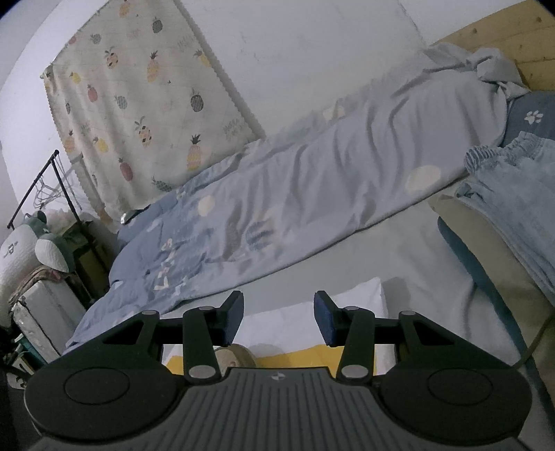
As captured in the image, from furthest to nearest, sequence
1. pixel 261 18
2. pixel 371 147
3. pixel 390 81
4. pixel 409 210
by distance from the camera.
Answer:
1. pixel 261 18
2. pixel 390 81
3. pixel 371 147
4. pixel 409 210

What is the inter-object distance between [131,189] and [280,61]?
1.053 metres

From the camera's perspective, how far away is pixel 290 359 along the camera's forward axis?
286 millimetres

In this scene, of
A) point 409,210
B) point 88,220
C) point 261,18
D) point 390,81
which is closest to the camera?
point 409,210

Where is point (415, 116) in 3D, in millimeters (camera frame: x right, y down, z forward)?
(379, -327, 588)

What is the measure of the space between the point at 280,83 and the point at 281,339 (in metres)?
1.139

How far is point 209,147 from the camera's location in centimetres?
119.3

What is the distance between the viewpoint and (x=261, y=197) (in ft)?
2.516

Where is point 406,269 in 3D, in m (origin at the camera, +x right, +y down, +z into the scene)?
(0.183, 0.049, 0.335)

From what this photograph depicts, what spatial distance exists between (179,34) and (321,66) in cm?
76.8

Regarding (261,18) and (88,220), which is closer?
(261,18)

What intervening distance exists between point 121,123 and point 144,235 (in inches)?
27.33

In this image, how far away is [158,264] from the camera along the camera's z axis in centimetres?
87.9

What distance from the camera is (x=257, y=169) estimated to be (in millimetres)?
829

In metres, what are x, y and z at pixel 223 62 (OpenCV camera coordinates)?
(-0.263, -0.848, 1.053)

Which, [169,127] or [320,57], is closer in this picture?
[320,57]

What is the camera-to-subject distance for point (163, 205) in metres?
1.227

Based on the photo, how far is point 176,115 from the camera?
1.150 meters

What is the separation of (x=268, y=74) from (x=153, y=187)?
0.843 m

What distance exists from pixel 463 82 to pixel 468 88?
2.9 cm

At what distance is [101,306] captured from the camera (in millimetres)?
842

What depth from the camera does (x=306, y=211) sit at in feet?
2.223

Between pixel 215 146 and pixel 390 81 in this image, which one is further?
pixel 215 146
